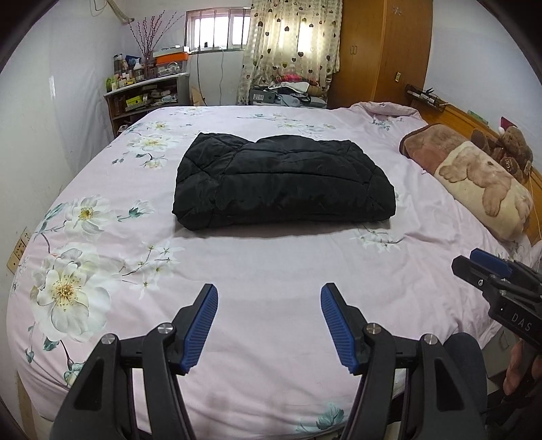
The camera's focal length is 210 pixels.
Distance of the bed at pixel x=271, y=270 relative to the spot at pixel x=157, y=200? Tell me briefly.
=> About 0.303 metres.
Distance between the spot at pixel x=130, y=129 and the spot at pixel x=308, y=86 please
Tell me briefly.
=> Close to 1.530 metres.
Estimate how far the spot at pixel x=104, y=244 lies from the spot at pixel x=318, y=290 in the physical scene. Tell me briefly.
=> Looks like 0.401 metres.
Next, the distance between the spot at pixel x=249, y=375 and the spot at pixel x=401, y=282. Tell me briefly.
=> ~0.313 metres
